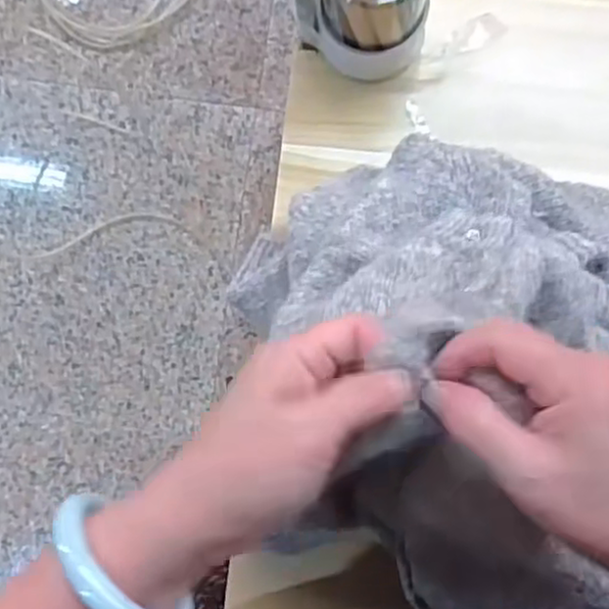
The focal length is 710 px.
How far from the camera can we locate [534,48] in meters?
0.58

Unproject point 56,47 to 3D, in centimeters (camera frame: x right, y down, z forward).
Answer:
(-45.2, -46.4, 134.2)

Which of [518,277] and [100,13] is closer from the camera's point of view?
[518,277]

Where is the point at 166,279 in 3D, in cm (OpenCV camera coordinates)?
(-25.0, -4.3, 130.2)

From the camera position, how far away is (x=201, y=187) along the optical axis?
1299mm

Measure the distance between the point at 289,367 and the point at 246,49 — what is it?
3.801 feet

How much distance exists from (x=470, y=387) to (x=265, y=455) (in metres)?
0.09

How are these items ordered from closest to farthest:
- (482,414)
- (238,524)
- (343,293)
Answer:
(238,524) → (482,414) → (343,293)

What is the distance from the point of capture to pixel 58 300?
51.50 inches

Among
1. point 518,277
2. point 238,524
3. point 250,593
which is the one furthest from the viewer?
point 250,593

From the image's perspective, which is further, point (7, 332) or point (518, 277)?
point (7, 332)

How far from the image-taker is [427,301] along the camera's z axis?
1.237 ft

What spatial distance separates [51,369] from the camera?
1.29 m

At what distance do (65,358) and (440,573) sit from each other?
1016mm

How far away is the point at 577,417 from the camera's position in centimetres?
25.8

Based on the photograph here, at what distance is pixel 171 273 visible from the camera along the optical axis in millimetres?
1302

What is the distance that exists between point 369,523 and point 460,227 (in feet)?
0.72

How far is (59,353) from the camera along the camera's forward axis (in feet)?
4.25

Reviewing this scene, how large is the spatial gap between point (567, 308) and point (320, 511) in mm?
224

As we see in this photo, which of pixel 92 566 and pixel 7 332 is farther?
pixel 7 332

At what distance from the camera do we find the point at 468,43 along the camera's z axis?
0.56 meters

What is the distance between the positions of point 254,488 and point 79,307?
1.13 metres

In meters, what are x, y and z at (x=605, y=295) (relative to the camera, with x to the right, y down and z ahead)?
(0.199, -0.005, 0.471)
